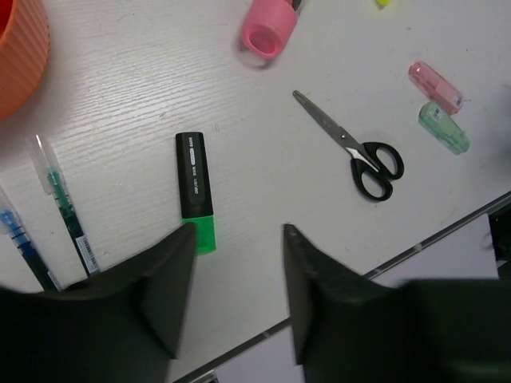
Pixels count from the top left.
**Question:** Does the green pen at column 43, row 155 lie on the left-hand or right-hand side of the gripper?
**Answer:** left

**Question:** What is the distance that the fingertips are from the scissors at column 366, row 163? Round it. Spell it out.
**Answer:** twenty-four centimetres

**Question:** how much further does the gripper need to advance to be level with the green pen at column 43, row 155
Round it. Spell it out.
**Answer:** nine centimetres

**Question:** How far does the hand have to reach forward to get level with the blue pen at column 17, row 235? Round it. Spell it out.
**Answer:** four centimetres

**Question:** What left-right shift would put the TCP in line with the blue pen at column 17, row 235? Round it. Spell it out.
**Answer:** left seventeen centimetres

